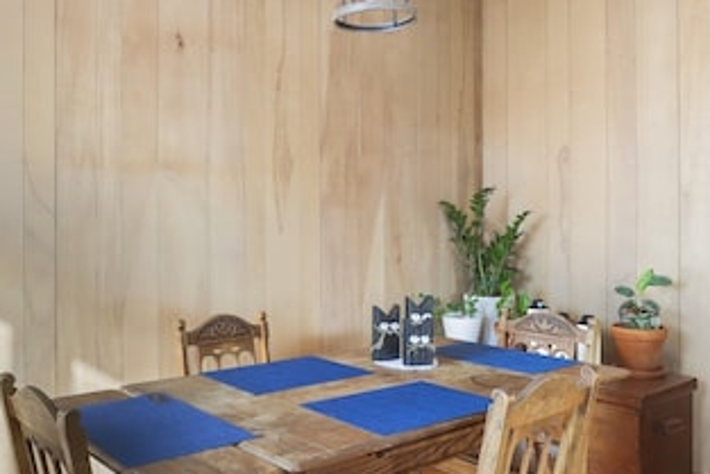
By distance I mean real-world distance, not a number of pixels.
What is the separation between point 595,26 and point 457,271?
1.48 metres

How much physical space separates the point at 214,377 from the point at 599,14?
2.75 metres

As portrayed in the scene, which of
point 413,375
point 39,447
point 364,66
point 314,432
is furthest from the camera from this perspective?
point 364,66

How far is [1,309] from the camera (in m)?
2.31

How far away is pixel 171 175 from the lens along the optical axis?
9.06 feet

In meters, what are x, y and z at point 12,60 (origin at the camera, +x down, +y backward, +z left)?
(-0.64, -2.31, 1.25)

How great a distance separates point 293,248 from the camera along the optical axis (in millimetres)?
3208

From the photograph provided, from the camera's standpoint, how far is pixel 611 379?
121 inches

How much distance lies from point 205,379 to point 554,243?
239 centimetres

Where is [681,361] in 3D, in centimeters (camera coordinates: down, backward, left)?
(58, -350, -150)

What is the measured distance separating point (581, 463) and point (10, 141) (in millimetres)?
2081

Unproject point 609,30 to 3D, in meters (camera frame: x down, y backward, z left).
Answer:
(-1.05, -3.65, -1.25)

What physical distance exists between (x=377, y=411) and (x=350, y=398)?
15 centimetres

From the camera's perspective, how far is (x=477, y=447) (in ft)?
6.88

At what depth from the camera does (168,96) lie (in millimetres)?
2741

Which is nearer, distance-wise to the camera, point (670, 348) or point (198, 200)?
point (198, 200)

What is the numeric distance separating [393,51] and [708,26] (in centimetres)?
142

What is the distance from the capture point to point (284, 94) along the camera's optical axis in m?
3.15

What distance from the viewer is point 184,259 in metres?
2.82

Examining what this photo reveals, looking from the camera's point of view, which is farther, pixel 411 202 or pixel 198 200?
pixel 411 202

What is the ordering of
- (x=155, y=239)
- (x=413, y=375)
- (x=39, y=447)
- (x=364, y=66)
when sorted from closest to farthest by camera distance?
(x=39, y=447) < (x=413, y=375) < (x=155, y=239) < (x=364, y=66)

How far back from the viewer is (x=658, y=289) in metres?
3.54

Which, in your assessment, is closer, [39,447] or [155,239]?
[39,447]
